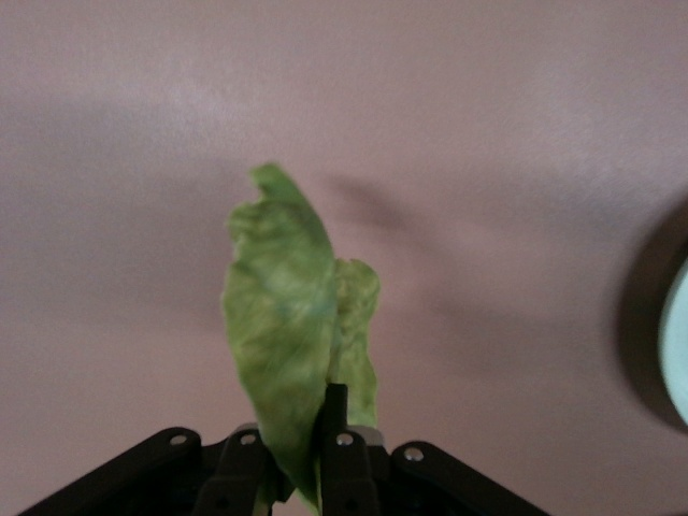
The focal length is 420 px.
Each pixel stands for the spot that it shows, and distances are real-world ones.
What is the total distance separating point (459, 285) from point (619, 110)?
0.440ft

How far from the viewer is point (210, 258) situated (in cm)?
27.5

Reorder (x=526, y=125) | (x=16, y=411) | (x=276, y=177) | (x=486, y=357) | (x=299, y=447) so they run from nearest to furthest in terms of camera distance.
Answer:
(x=299, y=447) < (x=276, y=177) < (x=526, y=125) < (x=486, y=357) < (x=16, y=411)

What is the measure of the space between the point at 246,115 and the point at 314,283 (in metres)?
0.145

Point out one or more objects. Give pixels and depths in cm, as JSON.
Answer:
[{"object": "lettuce", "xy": [284, 338], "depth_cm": 14.4}]

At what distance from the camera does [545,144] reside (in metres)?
0.241

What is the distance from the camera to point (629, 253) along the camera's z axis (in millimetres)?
253

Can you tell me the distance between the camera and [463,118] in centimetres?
24.1

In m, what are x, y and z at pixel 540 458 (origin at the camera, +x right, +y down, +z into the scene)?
(0.137, 0.140, 0.295)

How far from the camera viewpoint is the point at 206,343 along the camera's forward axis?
0.292m

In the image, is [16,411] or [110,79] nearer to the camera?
[110,79]

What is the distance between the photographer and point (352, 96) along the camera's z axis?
243 mm

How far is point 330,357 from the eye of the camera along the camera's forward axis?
0.526ft

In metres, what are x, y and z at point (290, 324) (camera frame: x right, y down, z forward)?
(-0.020, 0.022, 0.146)

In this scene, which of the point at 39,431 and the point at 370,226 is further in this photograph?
the point at 39,431

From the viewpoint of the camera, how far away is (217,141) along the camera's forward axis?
0.256 m

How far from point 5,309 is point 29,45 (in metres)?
0.180

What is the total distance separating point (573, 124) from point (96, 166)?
0.293 metres
